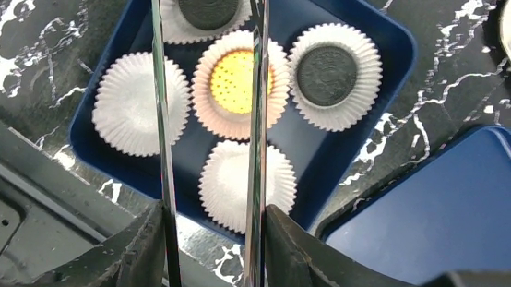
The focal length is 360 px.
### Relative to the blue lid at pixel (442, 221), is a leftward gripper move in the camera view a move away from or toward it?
away from

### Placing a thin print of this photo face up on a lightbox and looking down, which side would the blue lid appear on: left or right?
right

